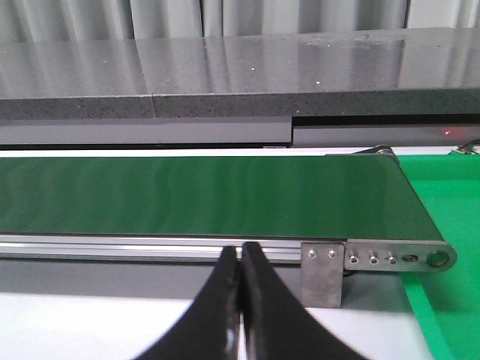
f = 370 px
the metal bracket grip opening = 1.3 inches.
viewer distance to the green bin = 12.4 inches.
